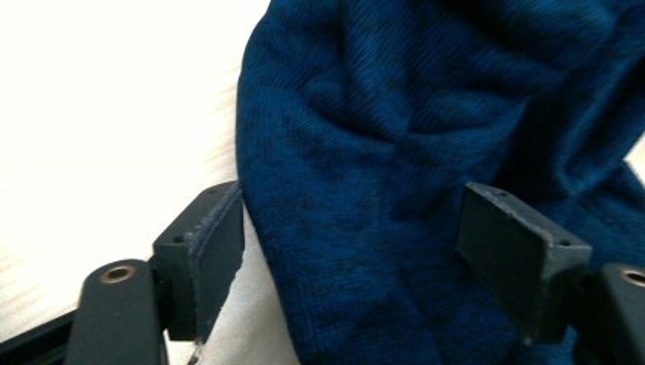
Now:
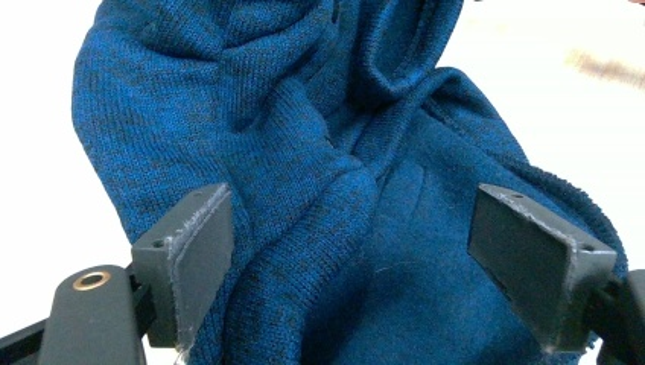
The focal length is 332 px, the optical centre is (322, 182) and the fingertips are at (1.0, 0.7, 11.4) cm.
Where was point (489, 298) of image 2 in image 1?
out of view
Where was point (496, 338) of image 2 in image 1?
out of view
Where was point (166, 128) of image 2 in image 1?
[336, 213]
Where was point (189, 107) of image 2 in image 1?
[361, 191]
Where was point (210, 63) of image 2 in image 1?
[390, 144]
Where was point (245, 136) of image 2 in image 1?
[408, 226]
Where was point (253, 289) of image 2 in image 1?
out of view
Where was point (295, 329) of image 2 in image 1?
out of view
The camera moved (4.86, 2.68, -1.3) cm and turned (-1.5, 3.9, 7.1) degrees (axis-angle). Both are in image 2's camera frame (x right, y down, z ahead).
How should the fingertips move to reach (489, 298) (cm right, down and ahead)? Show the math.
Same point in image 1: out of view, so can't triangulate
Depth ≈ 12.2 cm
Right of the camera = (x − centre x) × depth ÷ focal length = (489 − 322) × 12.2 ÷ 332 = 6.1 cm
Down from the camera = (y − centre y) × depth ÷ focal length = (298 − 182) × 12.2 ÷ 332 = 4.3 cm
Offset = (right, down, depth) − fingertips = (6.1, 4.3, 12.2) − (1.0, 0.7, 11.4) = (5.1, 3.6, 0.8) cm
Between the fingers? no
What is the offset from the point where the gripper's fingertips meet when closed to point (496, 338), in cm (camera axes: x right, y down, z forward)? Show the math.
Same point in image 1: out of view, so can't triangulate
Depth ≈ 11.3 cm
Right of the camera = (x − centre x) × depth ÷ focal length = (496 − 322) × 11.3 ÷ 332 = 5.9 cm
Down from the camera = (y − centre y) × depth ÷ focal length = (338 − 182) × 11.3 ÷ 332 = 5.3 cm
Offset = (right, down, depth) − fingertips = (5.9, 5.3, 11.3) − (1.0, 0.7, 11.4) = (4.9, 4.6, -0.1) cm
Between the fingers? no
